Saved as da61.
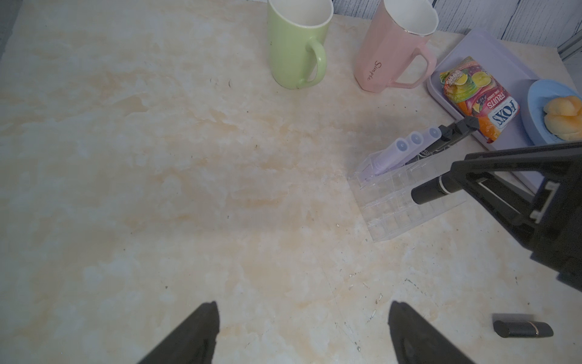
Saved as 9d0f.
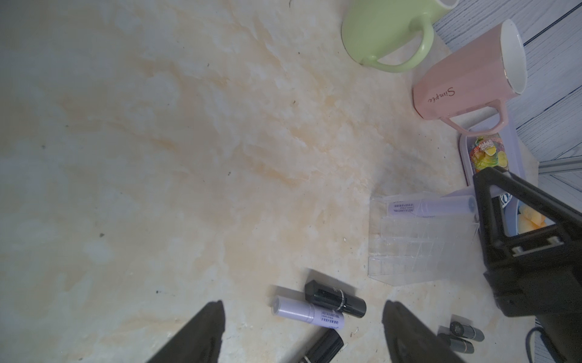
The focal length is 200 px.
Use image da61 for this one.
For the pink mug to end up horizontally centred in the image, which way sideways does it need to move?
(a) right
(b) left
b
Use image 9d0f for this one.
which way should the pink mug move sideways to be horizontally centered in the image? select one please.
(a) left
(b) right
a
